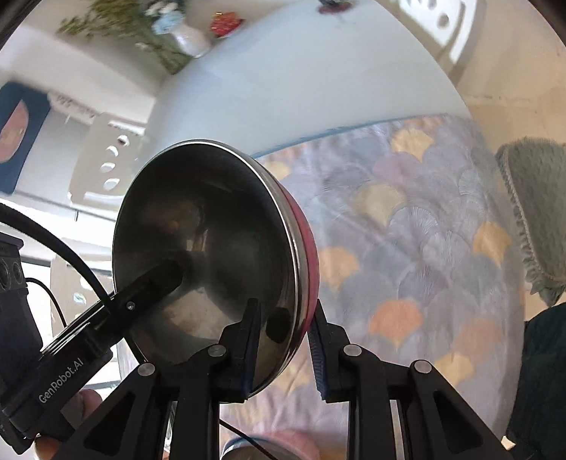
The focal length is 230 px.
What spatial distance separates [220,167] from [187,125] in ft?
1.52

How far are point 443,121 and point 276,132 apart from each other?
246 mm

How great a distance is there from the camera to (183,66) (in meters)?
0.64

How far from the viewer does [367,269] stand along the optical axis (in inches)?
9.33

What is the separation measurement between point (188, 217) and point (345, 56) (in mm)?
408

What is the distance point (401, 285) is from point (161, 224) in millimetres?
225

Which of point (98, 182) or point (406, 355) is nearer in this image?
point (406, 355)

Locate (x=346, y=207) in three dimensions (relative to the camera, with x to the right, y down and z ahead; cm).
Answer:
(7.4, -2.6, 26.3)

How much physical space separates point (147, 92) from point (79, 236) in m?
0.55

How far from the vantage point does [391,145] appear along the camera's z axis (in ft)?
0.83

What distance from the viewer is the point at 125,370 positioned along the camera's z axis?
0.39m

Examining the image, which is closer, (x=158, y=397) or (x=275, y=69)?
(x=158, y=397)

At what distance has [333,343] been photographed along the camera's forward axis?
7.6 cm

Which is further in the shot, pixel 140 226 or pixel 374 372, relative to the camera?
pixel 140 226

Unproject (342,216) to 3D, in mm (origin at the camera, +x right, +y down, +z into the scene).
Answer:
(69, -16, 263)

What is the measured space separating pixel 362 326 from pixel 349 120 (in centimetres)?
26.5

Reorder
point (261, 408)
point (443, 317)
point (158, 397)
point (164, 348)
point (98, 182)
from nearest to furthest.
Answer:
point (158, 397)
point (164, 348)
point (443, 317)
point (261, 408)
point (98, 182)

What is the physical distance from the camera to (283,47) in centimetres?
41.3

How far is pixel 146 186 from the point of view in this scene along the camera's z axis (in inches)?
4.47

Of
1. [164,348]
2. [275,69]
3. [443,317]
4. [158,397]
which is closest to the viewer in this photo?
[158,397]

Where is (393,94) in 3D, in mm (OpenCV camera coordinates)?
(162, -202, 273)

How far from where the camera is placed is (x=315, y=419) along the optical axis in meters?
0.21

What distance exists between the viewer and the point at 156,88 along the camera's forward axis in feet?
2.18
